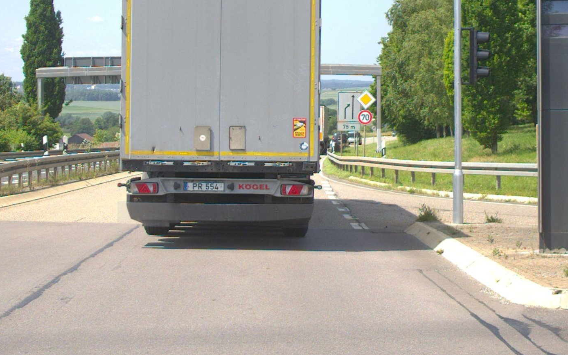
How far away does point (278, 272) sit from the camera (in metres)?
15.3

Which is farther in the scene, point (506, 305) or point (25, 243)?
point (25, 243)

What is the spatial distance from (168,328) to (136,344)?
2.58ft

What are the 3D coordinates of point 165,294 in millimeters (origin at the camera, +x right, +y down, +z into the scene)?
(-1108, 1084, 13104)

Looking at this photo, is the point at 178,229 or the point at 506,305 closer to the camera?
the point at 506,305

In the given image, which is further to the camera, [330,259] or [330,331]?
[330,259]

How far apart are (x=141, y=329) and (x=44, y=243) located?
8160mm

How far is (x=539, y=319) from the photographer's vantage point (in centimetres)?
1164

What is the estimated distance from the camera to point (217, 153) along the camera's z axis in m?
17.3

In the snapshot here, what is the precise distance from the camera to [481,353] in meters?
9.71

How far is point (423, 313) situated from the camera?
1193cm

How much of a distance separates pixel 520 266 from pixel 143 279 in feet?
12.9

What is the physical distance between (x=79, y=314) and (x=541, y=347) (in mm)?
3784

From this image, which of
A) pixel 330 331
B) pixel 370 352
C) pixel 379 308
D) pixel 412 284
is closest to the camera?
pixel 370 352

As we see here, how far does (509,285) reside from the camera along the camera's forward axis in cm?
1362

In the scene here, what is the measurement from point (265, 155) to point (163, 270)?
2622 millimetres

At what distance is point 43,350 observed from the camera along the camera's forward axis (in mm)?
9698

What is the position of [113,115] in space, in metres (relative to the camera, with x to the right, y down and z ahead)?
(-2.11, -0.76, 17.31)

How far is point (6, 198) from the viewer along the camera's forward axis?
28.0 metres

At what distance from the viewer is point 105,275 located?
1458cm

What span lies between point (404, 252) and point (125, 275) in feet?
16.0

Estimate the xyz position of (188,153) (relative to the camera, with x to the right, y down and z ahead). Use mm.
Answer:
(-1173, -299, 17269)

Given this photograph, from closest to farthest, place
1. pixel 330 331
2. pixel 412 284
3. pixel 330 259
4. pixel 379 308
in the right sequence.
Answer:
1. pixel 330 331
2. pixel 379 308
3. pixel 412 284
4. pixel 330 259
